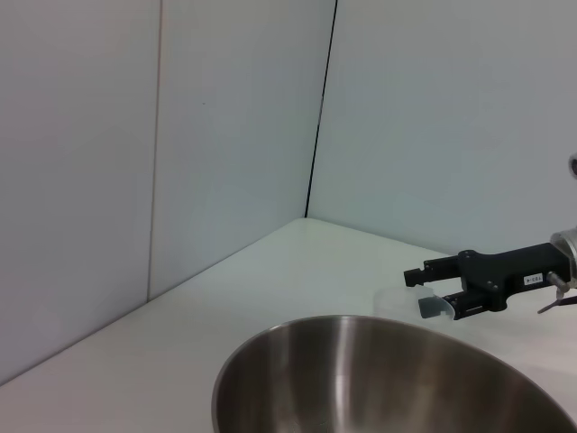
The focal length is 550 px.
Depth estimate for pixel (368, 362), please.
0.418 m
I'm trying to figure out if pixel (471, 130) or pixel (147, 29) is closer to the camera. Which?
pixel (147, 29)
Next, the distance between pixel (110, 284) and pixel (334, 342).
0.240 m
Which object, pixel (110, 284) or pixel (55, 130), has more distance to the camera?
pixel (110, 284)
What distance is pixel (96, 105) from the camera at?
0.458 m
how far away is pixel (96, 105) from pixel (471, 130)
0.537 m
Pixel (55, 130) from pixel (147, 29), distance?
0.129 m
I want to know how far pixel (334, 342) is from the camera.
0.416 m
